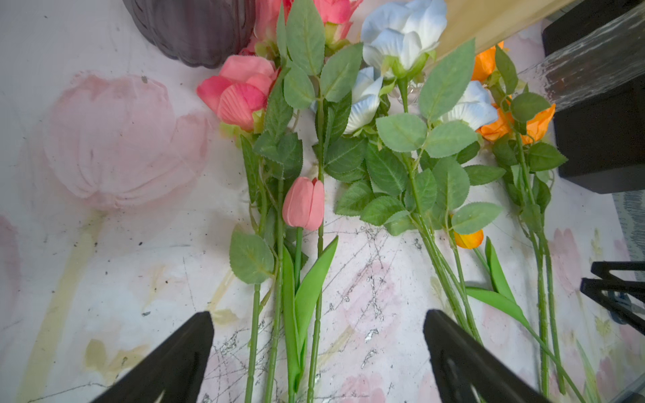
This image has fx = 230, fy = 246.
After spinning the image half a turn, is the purple vase on the left-hand side?
No
If someone blew on the purple vase from the side facing the middle of the photo, which way would it drift in the image, right or left?
Left
